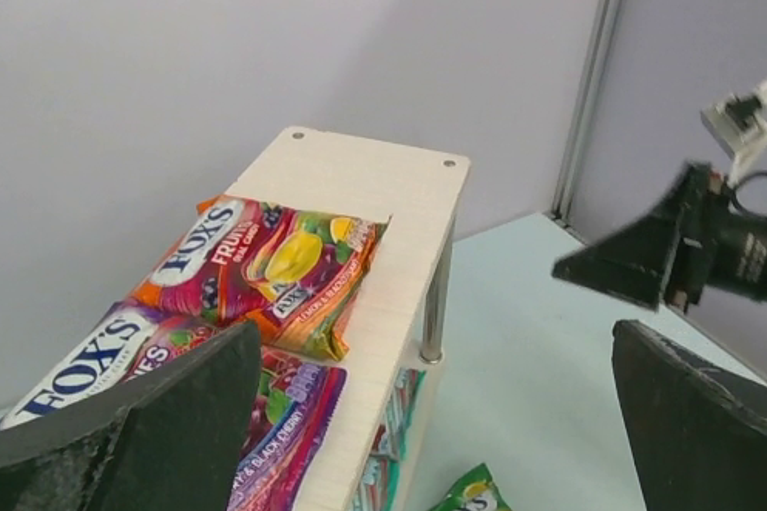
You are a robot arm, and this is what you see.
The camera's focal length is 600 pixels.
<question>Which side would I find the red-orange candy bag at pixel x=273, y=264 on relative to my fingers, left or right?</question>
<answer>The red-orange candy bag at pixel x=273, y=264? left.</answer>
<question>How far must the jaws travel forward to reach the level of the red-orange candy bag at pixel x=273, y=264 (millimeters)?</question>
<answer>178 millimeters in the pointing direction.</answer>
